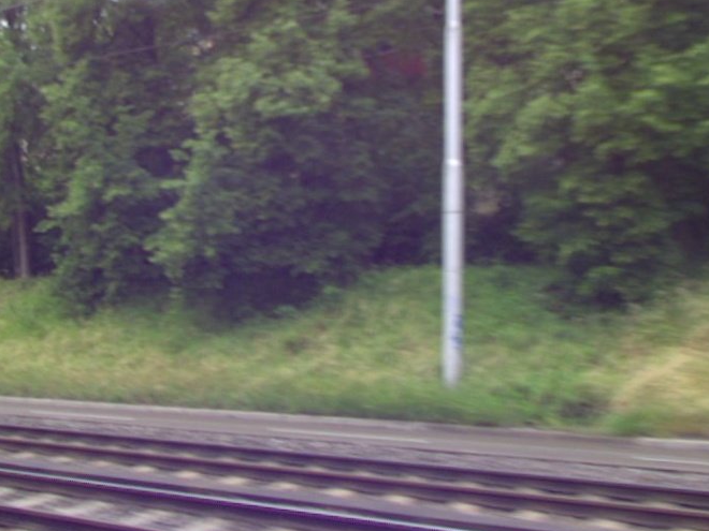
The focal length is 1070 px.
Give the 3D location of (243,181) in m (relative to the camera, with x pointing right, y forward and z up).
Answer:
(-2.88, 27.19, 2.06)

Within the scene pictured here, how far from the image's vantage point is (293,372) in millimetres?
23850

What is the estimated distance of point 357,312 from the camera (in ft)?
86.4

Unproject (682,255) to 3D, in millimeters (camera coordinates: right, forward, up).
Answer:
(6723, 23325, 180)

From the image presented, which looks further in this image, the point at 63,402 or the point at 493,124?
the point at 63,402

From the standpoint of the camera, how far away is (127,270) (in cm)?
2935

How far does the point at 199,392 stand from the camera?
81.0ft

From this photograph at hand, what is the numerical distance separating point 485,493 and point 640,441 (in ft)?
28.2

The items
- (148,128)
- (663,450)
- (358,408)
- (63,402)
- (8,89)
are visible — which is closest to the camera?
(663,450)

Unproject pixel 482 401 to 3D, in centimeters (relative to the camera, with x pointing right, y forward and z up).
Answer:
(241, 2093, -255)

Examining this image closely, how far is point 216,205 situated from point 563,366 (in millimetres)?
9187

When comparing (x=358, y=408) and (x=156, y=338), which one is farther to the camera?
(x=156, y=338)

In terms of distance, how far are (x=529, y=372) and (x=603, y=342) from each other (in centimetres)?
166

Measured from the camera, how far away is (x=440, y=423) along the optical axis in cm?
2097

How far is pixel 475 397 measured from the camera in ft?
68.8

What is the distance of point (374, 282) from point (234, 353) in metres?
4.06

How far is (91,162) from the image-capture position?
31299 millimetres

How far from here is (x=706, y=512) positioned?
10339 millimetres

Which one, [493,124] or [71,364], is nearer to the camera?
[493,124]

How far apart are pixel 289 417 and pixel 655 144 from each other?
30.0 feet

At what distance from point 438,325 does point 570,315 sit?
2849 mm

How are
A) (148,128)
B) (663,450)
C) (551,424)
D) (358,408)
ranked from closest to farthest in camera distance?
(663,450)
(551,424)
(358,408)
(148,128)

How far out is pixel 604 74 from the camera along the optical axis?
23220 millimetres
